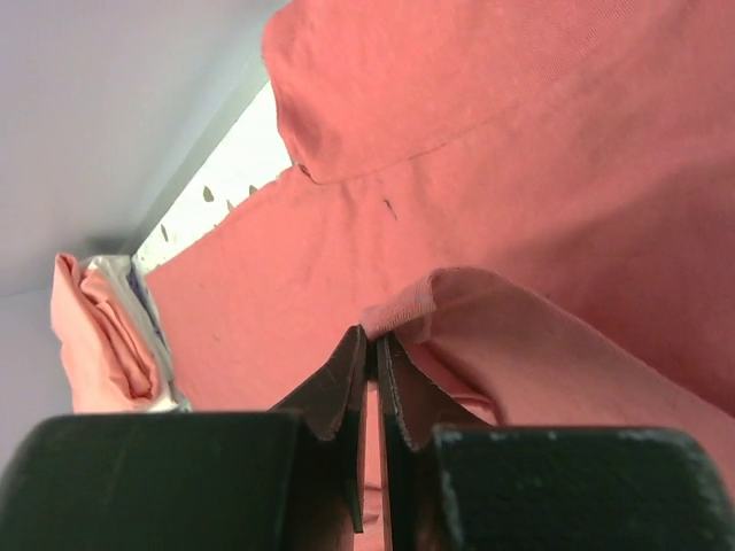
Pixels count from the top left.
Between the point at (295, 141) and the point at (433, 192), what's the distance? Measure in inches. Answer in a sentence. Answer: The direct distance between the point at (295, 141) and the point at (433, 192) works out to 4.3 in.
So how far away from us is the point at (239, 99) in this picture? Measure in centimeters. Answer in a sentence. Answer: The estimated depth of the point at (239, 99) from the camera is 31.8 cm.
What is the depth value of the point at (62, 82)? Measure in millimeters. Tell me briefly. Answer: The point at (62, 82) sits 253 mm from the camera.
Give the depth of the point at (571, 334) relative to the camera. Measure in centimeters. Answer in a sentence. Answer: The range from the camera to the point at (571, 334) is 17.4 cm.
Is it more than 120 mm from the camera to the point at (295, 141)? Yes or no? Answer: yes
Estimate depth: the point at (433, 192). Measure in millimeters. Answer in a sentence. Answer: In this image, the depth of the point at (433, 192) is roughly 217 mm.
